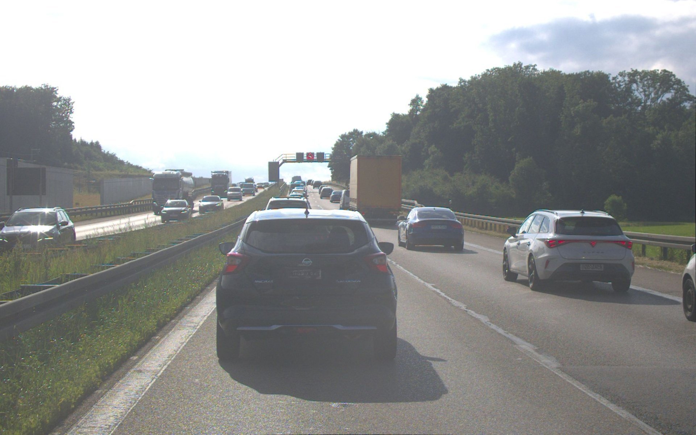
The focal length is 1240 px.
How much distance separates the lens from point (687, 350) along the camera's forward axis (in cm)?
1354

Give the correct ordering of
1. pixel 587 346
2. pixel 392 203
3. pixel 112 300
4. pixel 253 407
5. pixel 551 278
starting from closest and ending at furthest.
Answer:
pixel 253 407 < pixel 587 346 < pixel 112 300 < pixel 551 278 < pixel 392 203

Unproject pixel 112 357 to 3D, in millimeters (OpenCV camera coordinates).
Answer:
(-2162, 1330, 11506)

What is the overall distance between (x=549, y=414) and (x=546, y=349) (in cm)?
421

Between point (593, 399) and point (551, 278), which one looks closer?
point (593, 399)

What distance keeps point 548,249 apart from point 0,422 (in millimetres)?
15236

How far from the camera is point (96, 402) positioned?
377 inches

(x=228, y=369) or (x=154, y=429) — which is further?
(x=228, y=369)

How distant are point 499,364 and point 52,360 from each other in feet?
13.9

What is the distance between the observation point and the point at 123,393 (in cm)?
997

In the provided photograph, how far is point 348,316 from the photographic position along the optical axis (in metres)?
11.3

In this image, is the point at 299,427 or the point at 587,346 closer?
the point at 299,427

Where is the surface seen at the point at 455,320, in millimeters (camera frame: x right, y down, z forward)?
(1455, 1409, 16466)

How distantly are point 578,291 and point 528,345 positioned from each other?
8643mm

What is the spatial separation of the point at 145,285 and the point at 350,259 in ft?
19.3

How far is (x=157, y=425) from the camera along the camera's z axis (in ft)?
28.6

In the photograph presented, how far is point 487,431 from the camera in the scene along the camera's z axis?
848cm

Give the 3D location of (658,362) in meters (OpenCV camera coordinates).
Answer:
(3.11, 1.47, 12.35)

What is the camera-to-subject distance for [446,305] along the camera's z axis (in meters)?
18.8

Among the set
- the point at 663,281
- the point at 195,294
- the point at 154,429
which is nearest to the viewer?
the point at 154,429

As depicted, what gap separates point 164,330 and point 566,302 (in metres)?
7.61

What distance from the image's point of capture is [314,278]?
11471mm

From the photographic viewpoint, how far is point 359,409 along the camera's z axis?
9.34 m
